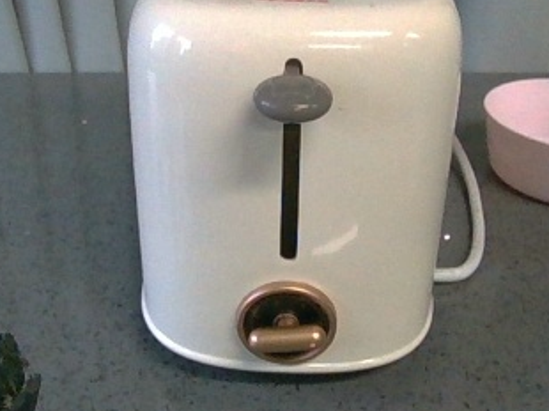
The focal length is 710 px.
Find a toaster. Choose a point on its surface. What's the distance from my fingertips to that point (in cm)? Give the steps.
Where the fingertips would meet: pixel (303, 341), depth ≈ 10.2 cm
Toaster: pixel (296, 98), depth ≈ 21.5 cm
Ahead = object depth - fingertip depth = 21.5 - 10.2 = 11.3 cm
Right of the fingertips ≈ 0.8 cm
Down from the fingertips ≈ -5.0 cm
Straight-line distance = √(ahead² + right² + down²) = √(11.3² + 0.8² + (-5.0)²) = 12.4 cm
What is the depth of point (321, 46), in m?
0.232
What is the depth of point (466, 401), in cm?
29.5
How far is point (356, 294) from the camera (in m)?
0.275
